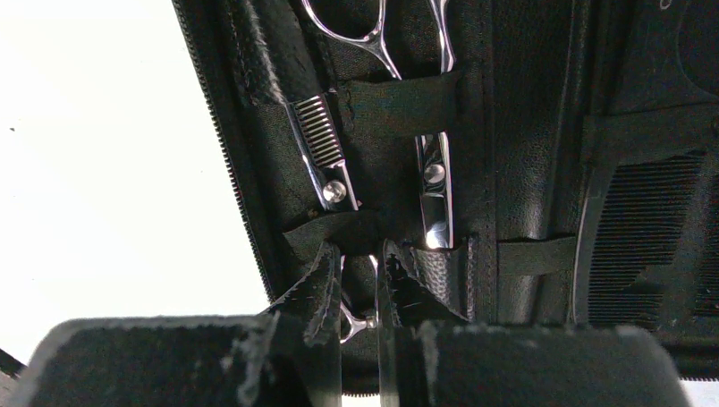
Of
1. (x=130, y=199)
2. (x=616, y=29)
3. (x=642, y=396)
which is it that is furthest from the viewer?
(x=130, y=199)

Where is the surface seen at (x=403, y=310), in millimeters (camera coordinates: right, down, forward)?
(9, 23, 82)

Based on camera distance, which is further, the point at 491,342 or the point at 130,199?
the point at 130,199

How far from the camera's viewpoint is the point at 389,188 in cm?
14.0

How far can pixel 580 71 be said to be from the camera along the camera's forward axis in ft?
0.399

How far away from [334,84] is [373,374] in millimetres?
135

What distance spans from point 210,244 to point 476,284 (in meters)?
0.111

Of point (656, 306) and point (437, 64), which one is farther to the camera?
point (656, 306)

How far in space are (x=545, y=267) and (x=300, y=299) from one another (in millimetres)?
115

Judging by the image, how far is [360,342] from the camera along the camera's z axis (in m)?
0.173

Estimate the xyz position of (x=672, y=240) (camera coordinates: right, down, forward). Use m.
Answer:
(0.118, 0.014, 0.142)

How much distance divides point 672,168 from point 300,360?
146 millimetres

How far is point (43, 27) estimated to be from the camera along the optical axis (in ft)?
0.376

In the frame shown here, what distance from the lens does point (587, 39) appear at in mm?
117

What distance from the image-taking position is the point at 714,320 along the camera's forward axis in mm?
156

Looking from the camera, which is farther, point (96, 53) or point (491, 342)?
point (96, 53)

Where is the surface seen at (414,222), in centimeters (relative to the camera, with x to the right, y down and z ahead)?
(2.1, 0.7, 14.8)

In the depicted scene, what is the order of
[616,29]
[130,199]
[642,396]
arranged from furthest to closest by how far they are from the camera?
[130,199] > [616,29] > [642,396]

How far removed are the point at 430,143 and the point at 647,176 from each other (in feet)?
0.256

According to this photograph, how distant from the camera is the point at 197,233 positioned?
0.494 ft

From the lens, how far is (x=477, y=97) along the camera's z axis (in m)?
0.125

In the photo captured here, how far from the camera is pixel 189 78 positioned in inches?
4.90

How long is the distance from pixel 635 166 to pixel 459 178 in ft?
0.198
